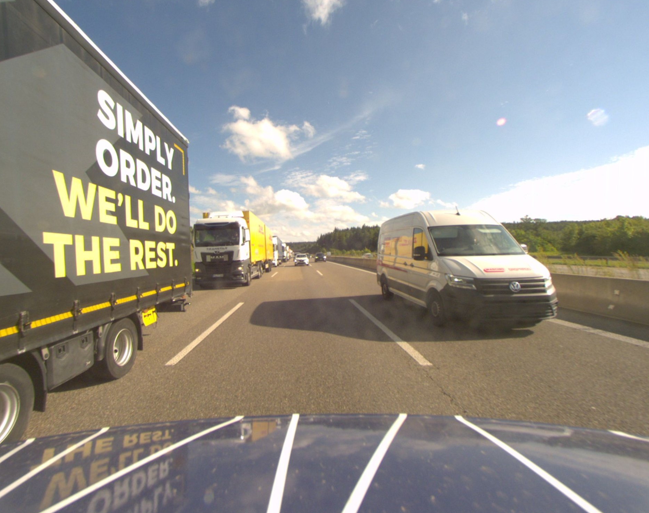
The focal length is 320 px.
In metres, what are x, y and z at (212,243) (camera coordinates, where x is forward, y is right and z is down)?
(15.68, -5.78, -0.69)

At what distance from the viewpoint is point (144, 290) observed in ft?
14.2

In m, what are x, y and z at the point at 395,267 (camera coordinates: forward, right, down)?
(9.06, 1.93, 0.31)

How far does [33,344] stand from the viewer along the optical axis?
2482 millimetres

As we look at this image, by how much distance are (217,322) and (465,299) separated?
5.82 m

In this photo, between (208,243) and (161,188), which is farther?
(208,243)

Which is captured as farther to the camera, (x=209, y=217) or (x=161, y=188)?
(x=209, y=217)

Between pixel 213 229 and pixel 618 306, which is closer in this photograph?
pixel 618 306

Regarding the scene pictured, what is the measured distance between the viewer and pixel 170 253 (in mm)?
5369

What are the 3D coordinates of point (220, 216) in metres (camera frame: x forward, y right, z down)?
(16.01, -5.47, -2.05)

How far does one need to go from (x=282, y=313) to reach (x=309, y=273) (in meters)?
16.7

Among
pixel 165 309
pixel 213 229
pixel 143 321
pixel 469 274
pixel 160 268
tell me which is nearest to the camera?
pixel 143 321

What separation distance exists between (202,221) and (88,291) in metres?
12.5

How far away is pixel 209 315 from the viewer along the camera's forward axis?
892 centimetres

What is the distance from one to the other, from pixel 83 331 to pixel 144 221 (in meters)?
1.89

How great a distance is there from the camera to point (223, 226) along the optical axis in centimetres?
1477

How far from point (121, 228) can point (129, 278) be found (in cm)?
67

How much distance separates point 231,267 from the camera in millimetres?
14813

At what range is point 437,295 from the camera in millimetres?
7066

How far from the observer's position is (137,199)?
4.36 metres

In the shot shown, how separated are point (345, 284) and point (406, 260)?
28.5 feet

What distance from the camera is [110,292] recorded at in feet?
11.7

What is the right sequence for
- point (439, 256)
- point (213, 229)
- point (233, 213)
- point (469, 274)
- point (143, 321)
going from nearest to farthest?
point (143, 321)
point (469, 274)
point (439, 256)
point (213, 229)
point (233, 213)
